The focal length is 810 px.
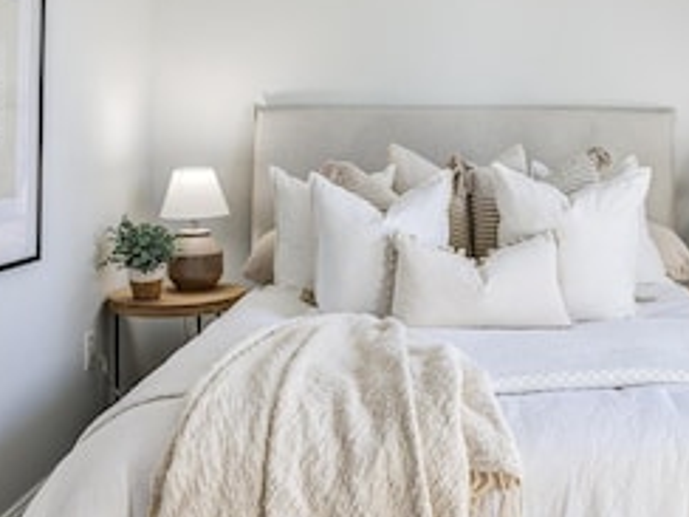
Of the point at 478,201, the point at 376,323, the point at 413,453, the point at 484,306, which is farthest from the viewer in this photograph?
the point at 478,201

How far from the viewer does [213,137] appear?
3702 mm

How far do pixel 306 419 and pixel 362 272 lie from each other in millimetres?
1034

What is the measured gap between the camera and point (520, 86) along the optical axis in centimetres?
351

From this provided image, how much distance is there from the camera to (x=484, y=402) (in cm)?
160

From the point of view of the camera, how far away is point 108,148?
332 cm

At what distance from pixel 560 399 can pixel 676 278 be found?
1641 mm

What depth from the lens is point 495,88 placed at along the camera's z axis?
3518mm

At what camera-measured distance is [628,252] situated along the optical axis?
2491 mm

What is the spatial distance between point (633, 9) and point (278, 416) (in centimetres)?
271

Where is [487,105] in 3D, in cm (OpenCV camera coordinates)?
(64, -69, 352)

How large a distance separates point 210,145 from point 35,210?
113 centimetres

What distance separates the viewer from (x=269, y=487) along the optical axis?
4.93 feet

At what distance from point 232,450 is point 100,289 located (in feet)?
6.52

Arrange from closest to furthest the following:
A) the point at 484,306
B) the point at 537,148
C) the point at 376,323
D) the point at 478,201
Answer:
1. the point at 376,323
2. the point at 484,306
3. the point at 478,201
4. the point at 537,148

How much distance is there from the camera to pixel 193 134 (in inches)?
146

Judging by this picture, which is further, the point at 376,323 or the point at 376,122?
the point at 376,122

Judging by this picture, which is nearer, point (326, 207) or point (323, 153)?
point (326, 207)

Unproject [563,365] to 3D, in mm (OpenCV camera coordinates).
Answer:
(518, 244, 1894)

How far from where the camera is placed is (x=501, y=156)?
11.0 ft

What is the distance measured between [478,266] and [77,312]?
155 centimetres

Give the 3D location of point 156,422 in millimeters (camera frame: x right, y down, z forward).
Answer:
(-356, 309, 1694)

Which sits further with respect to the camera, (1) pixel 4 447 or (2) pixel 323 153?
(2) pixel 323 153
